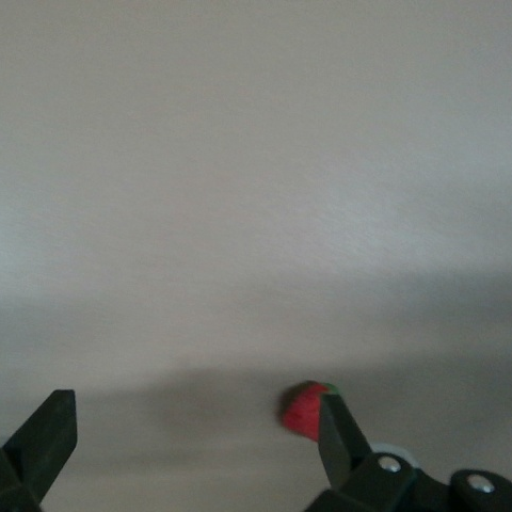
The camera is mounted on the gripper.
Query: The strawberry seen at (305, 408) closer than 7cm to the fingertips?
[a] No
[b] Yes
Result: [a] No
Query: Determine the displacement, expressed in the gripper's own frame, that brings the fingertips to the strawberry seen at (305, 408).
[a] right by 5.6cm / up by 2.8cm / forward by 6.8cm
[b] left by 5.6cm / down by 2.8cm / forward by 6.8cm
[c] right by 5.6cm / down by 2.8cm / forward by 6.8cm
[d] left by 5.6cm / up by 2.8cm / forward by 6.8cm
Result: [c] right by 5.6cm / down by 2.8cm / forward by 6.8cm
